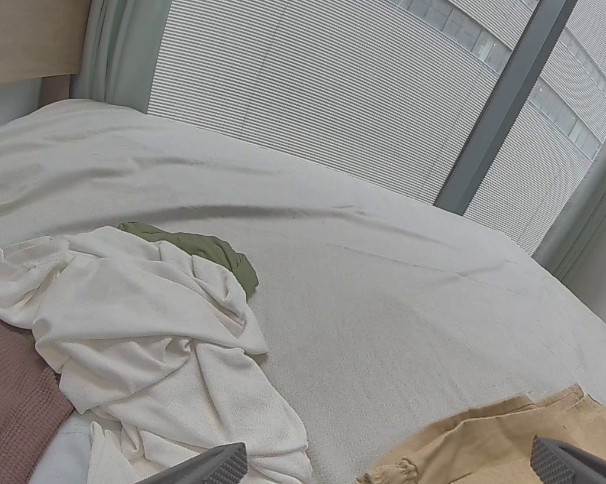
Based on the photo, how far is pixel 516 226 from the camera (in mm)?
1382

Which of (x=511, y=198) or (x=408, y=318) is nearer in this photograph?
(x=408, y=318)

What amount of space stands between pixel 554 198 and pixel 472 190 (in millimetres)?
589

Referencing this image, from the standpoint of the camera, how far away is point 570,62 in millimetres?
1004

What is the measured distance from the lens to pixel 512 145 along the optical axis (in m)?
1.191

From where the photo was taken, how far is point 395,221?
30.51 inches

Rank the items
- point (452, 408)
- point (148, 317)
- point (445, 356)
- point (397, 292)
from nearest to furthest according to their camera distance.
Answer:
point (148, 317) < point (452, 408) < point (445, 356) < point (397, 292)

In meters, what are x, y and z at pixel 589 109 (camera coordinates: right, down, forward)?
(1.405, -0.780, 1.098)

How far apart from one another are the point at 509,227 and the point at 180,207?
1.563 metres

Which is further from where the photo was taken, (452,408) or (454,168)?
(454,168)

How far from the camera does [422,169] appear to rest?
1.329 metres

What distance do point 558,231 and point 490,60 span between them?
984 mm

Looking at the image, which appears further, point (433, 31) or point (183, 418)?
point (433, 31)

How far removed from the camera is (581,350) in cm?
46.8

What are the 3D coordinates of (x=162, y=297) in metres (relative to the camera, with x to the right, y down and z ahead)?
(-0.108, 0.039, 0.229)

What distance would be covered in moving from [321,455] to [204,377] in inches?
4.09

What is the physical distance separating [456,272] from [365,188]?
50.1 centimetres

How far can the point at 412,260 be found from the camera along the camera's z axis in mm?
574

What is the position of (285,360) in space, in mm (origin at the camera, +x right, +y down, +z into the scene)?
(-19, 108, 273)

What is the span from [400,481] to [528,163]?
1.601 meters

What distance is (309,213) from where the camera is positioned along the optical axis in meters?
0.600

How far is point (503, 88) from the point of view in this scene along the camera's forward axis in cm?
113.2

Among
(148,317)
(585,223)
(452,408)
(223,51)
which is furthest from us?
(585,223)
